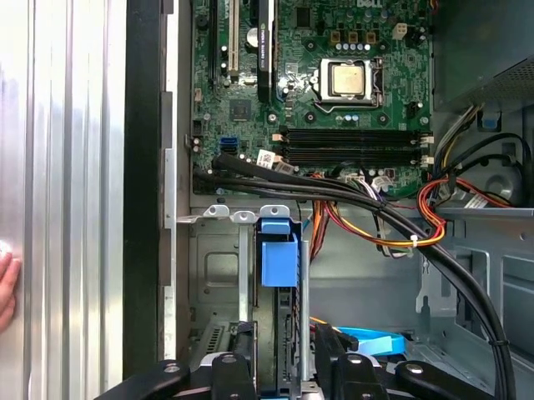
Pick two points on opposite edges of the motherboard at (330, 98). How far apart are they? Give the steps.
Real span ≈ 24.3 cm
Edges: (193, 98), (429, 98)
Span in pixels = 429 - 193 = 236 px
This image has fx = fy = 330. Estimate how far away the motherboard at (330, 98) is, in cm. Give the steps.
Depth = focal length · real span / span in pixels = 330 · 24.3 / 236 = 34.0 cm
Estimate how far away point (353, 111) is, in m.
0.34
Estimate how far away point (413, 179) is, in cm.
33.7
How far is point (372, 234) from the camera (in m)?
0.35
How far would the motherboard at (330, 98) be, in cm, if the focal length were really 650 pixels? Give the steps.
Depth = focal length · real span / span in pixels = 650 · 24.3 / 236 = 66.9 cm
